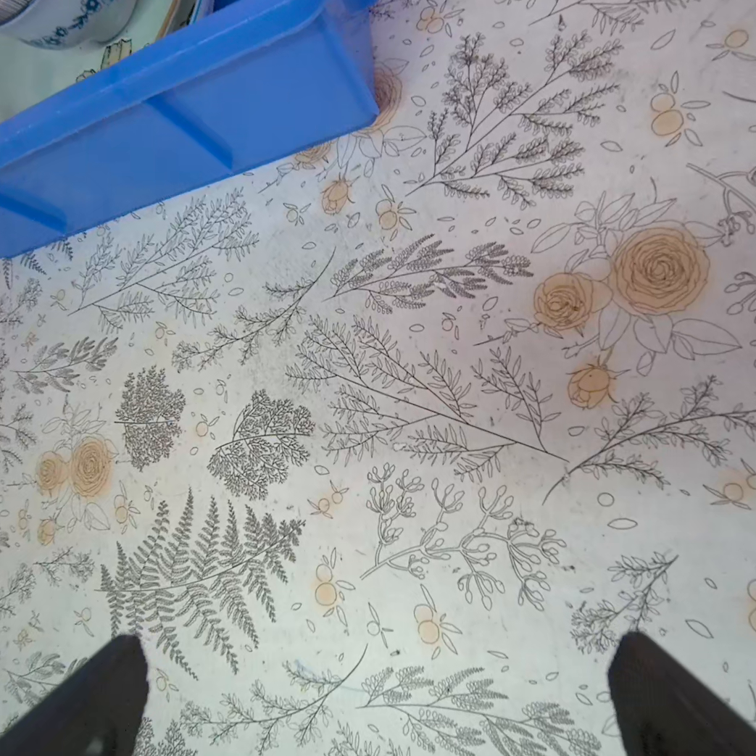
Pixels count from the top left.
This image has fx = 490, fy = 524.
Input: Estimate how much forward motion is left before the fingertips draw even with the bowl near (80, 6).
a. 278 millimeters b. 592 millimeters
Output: a.
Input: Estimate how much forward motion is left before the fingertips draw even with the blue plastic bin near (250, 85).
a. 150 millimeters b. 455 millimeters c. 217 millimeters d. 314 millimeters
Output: c.
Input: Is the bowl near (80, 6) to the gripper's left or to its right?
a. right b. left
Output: b.
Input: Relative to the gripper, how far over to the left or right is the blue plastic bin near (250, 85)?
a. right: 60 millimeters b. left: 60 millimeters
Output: b.
